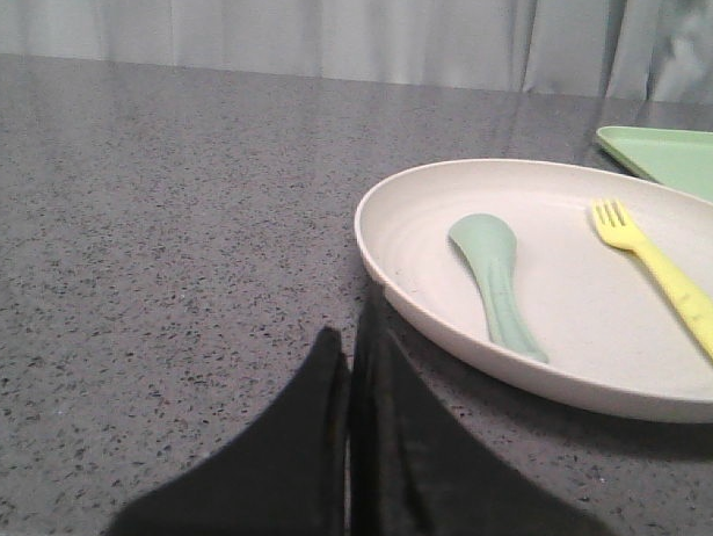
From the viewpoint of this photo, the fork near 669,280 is 29.0 cm away.
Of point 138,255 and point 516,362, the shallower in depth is point 516,362.
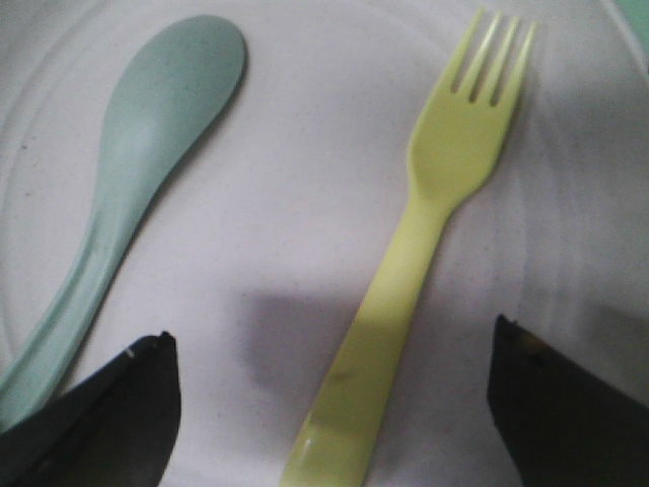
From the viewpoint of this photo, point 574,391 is 8.3 cm away.
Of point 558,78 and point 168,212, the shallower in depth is point 558,78.
